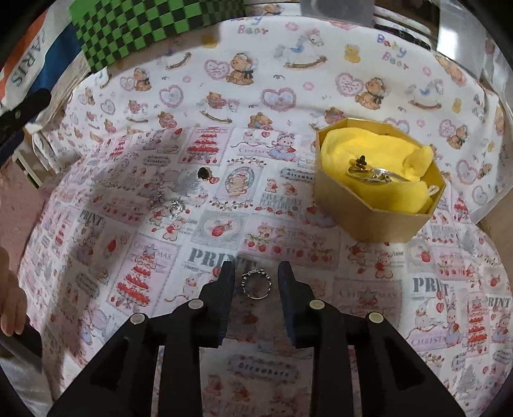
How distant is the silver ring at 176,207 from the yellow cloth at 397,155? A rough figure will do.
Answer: 0.22m
